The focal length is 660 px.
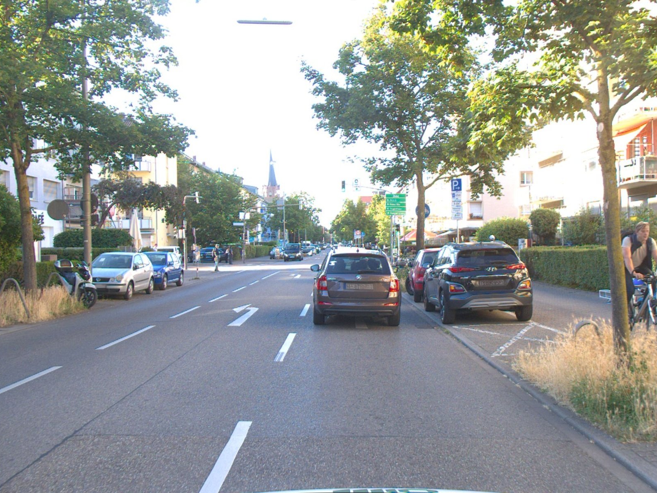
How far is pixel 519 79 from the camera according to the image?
792 centimetres

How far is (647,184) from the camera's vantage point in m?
30.5

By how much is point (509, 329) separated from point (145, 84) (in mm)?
11112

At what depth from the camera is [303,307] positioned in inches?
655

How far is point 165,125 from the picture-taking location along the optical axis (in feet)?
62.0

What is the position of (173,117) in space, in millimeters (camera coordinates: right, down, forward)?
(-4017, -3188, 17364)

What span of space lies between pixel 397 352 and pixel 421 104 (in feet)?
54.4

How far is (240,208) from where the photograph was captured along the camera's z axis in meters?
74.6

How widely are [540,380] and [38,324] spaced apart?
11.6m

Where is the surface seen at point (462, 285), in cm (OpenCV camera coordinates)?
(265, 74, 1303)

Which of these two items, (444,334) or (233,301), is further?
(233,301)

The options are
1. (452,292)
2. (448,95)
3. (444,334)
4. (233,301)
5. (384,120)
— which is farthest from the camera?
(448,95)

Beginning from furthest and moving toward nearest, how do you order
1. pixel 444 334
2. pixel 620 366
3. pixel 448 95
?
pixel 448 95 → pixel 444 334 → pixel 620 366

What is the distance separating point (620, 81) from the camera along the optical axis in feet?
21.8

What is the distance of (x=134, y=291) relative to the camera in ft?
73.4

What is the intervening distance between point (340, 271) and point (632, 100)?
6394 mm

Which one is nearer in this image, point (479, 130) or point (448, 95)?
point (479, 130)

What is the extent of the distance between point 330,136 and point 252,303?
33.5 ft

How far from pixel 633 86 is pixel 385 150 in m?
20.0

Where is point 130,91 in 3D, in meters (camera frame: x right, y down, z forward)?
(-5.57, -4.15, 18.84)

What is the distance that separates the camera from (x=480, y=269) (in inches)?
507

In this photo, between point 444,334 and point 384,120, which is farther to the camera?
point 384,120

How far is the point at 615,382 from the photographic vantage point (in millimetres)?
5938
